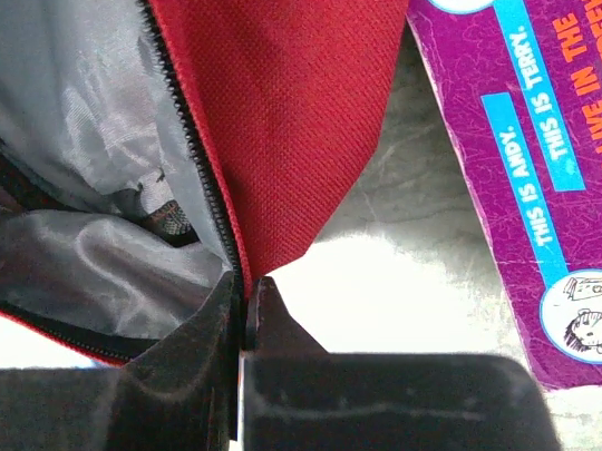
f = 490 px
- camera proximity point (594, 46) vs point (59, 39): point (594, 46)
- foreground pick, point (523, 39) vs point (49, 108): point (523, 39)
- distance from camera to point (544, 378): 129 mm
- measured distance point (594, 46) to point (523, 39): 15 mm
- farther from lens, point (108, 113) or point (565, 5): point (108, 113)
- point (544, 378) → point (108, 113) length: 151 mm
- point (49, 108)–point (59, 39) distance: 26 mm
